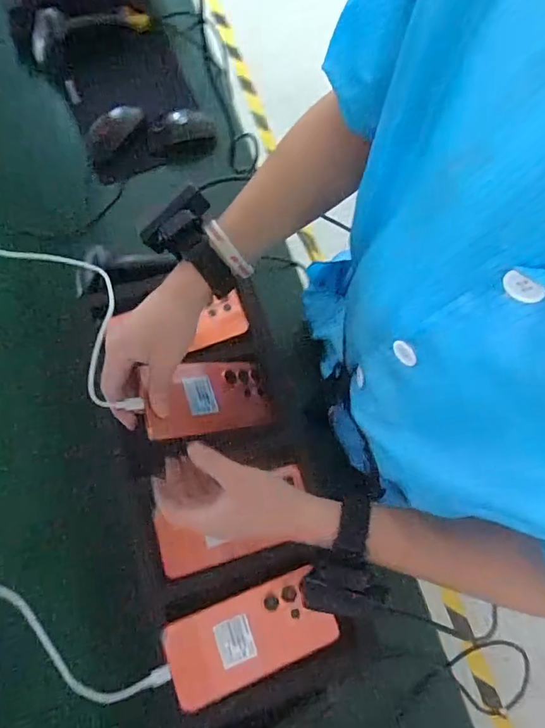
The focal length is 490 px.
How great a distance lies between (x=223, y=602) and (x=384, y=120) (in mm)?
460

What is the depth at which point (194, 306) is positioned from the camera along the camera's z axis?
0.44 metres

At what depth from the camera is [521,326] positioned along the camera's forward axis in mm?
243

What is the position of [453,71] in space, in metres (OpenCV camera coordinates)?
(0.096, -0.155, 0.259)

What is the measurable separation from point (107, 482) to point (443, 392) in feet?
1.31

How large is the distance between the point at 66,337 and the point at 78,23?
22.24 inches

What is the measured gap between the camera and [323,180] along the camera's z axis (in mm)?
439

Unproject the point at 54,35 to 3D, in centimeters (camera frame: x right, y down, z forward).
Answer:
(-35.3, -53.1, 78.8)

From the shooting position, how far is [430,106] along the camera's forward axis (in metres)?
0.28

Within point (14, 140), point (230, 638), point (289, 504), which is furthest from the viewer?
point (14, 140)

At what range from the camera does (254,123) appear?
1603 millimetres

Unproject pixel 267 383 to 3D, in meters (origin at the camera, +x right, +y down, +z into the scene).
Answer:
(-0.006, 0.023, 0.581)

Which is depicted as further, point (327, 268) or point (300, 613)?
point (327, 268)

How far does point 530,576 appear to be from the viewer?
14.69 inches

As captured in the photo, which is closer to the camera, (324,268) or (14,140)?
(324,268)

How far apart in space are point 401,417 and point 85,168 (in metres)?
0.64

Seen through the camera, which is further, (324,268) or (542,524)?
(324,268)

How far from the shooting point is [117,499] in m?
0.55

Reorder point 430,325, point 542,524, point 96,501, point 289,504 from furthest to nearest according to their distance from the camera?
point 96,501 → point 289,504 → point 430,325 → point 542,524

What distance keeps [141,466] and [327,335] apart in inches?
10.46

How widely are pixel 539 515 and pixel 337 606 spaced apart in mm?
206

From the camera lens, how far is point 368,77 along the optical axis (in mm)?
332

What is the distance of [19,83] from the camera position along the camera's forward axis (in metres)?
0.79
